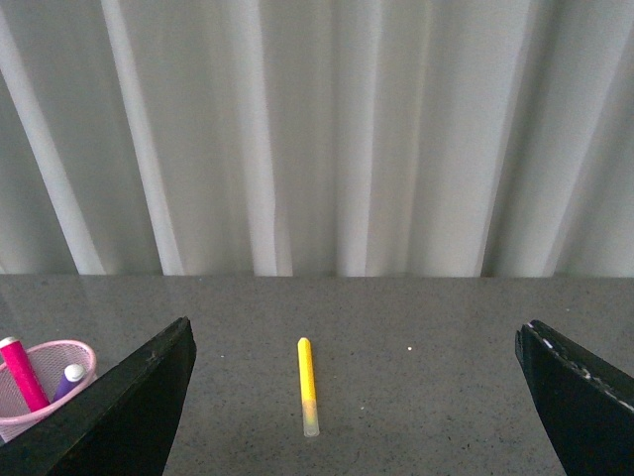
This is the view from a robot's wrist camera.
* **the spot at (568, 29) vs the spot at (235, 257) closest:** spot at (568, 29)
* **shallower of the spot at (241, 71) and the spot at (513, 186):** spot at (241, 71)
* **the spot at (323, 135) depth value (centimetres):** 57.0
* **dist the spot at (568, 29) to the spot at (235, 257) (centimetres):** 57.5
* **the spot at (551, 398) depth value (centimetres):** 8.6
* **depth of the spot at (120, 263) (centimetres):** 67.6
